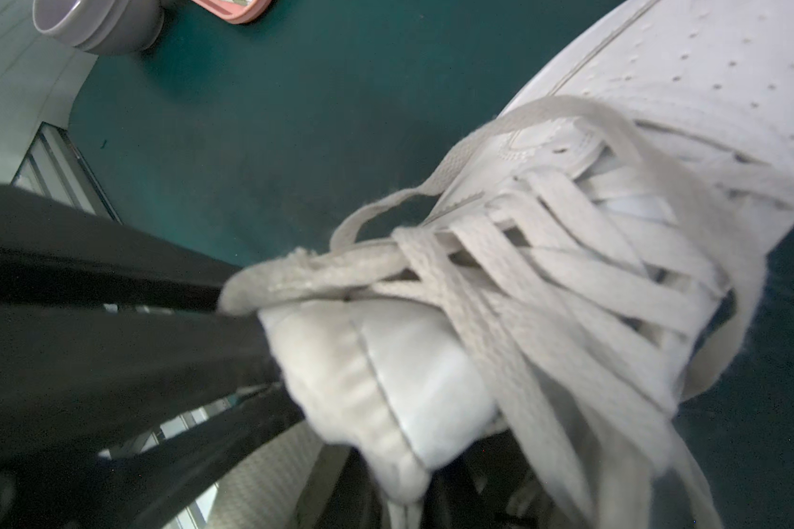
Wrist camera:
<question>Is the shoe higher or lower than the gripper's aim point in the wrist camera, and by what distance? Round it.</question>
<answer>Go 9 cm up.</answer>
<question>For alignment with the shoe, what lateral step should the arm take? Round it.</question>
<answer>From here, 9 cm right.</answer>
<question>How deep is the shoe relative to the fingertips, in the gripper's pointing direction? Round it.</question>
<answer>4 cm along the approach axis.</answer>
